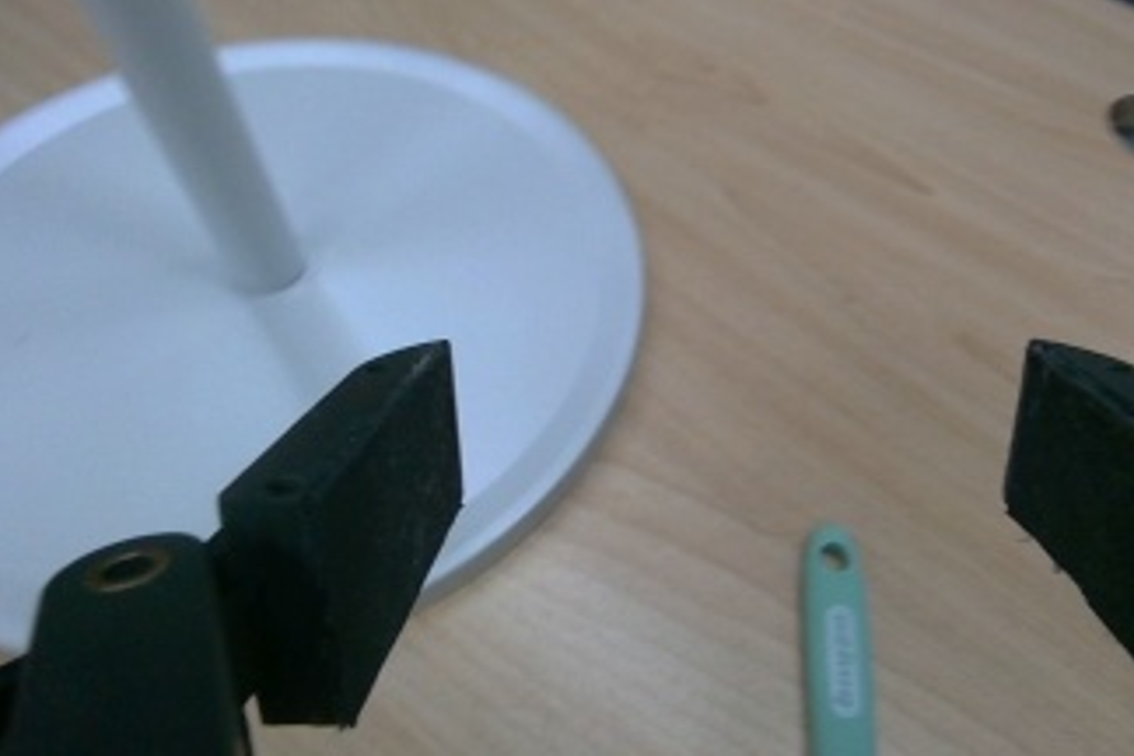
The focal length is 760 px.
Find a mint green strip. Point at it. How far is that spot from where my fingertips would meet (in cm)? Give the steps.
Where the fingertips would meet: pixel (730, 379), depth ≈ 11.2 cm
Mint green strip: pixel (834, 596), depth ≈ 18.4 cm
Ahead = object depth - fingertip depth = 18.4 - 11.2 = 7.2 cm
Right of the fingertips ≈ 3.1 cm
Down from the fingertips ≈ 5.7 cm
Distance = sqrt(ahead^2 + right^2 + down^2) = sqrt(7.2^2 + 3.1^2 + 5.7^2) = 9.7 cm
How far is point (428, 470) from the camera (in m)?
0.089
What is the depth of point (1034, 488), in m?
0.094
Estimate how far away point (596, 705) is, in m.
0.168
